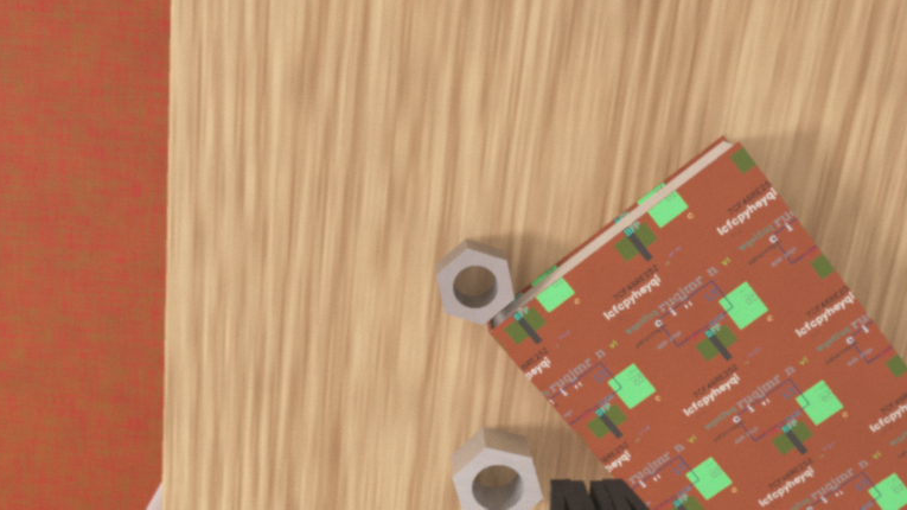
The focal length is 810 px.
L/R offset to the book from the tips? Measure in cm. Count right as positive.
11.9
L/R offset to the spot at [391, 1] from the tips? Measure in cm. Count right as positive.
-2.8
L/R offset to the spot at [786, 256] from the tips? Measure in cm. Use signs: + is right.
14.4
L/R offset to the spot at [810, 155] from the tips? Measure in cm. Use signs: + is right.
15.9
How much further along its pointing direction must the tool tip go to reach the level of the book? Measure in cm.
24.8
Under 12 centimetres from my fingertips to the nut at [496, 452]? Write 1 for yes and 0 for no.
0
